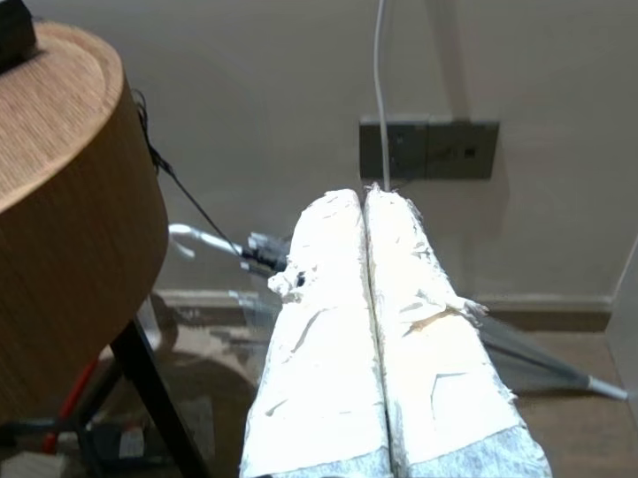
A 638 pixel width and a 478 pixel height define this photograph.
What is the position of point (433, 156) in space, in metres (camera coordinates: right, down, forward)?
(0.144, -0.104, 0.734)

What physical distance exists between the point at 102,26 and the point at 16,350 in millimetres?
425

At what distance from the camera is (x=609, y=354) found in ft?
2.938

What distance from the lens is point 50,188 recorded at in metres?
0.349

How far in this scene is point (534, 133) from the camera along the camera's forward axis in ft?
2.301

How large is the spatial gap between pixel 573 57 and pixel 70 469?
0.835 m

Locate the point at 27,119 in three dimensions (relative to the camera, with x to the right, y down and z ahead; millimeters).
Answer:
(-213, -87, 414)

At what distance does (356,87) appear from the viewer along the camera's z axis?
675 mm

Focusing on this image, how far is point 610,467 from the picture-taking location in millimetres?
771

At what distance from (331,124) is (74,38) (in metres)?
0.312

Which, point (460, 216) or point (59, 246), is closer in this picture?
point (59, 246)

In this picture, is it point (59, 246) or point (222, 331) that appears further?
point (222, 331)

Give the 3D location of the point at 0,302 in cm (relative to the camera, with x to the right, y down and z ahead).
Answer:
(-19.5, 3.9, 34.5)

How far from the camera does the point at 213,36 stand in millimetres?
647

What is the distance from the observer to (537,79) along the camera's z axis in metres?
0.650

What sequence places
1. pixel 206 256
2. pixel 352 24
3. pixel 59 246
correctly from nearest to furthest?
pixel 59 246 → pixel 352 24 → pixel 206 256

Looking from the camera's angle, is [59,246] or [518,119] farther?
[518,119]

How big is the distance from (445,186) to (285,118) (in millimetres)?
232

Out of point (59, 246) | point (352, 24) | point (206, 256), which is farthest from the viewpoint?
point (206, 256)

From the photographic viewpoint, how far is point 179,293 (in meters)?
0.963

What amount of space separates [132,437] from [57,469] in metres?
0.111

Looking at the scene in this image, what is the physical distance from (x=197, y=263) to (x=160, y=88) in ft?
0.992

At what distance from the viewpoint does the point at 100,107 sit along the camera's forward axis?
16.26 inches
